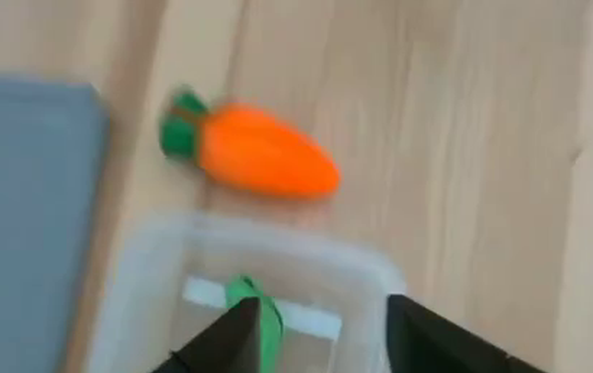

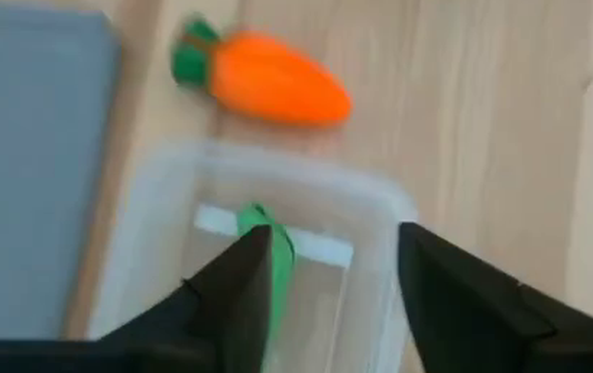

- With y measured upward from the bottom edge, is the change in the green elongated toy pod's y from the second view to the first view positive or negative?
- negative
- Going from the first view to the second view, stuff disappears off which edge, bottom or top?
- top
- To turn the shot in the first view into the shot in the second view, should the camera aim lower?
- yes
